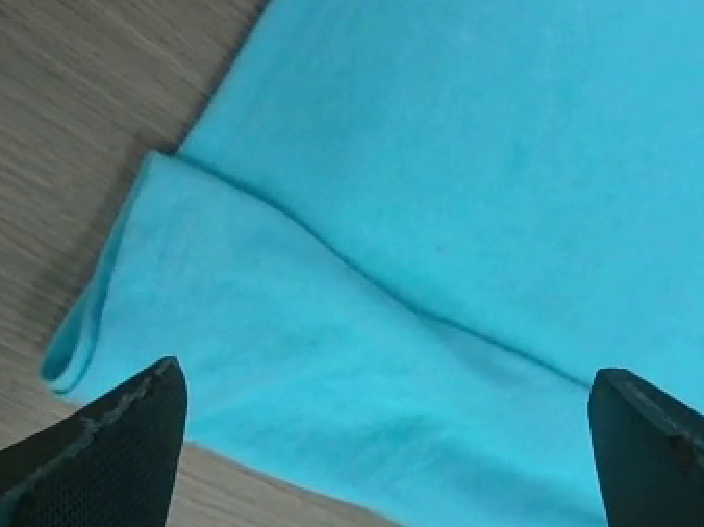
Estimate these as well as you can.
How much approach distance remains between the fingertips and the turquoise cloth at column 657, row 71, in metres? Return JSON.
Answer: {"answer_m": 0.157}
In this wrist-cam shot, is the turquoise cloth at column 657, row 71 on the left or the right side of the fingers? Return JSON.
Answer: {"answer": "right"}
